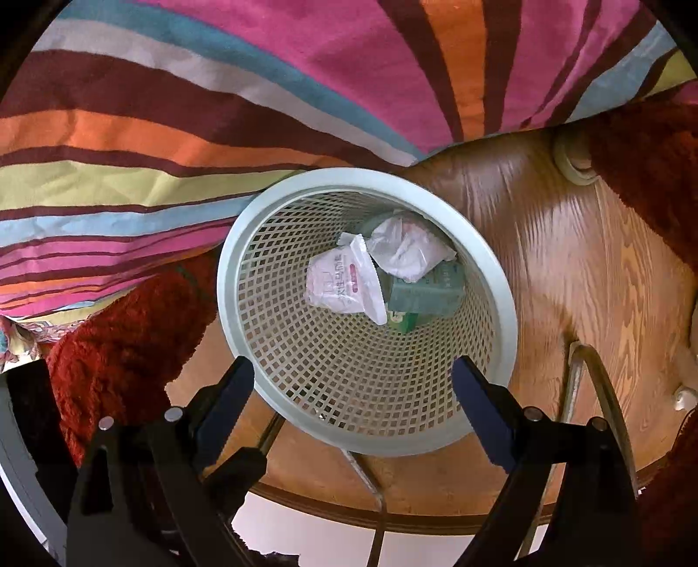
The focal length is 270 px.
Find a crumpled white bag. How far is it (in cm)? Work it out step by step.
Pixel: (408, 253)
Edge pixels: (388, 274), (428, 227)
Span in the image = sqrt((428 - 388)**2 + (274 - 227)**2) = 62 px
Actual span ~ 6.3 cm
Distance = focal length * actual span / span in the image = 270 * 6.3 / 62 = 27.4 cm
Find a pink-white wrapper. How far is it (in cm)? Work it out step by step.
Pixel: (340, 281)
Edge pixels: (344, 313), (354, 235)
Span in the image = sqrt((354 - 344)**2 + (313 - 235)**2) = 79 px
Actual span ~ 8.3 cm
Distance = focal length * actual span / span in the image = 270 * 8.3 / 79 = 28.4 cm
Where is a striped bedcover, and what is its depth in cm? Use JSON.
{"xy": [218, 109], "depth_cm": 6.1}
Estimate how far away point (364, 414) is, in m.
0.260
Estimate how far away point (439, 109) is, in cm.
10.7
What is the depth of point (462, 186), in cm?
32.6
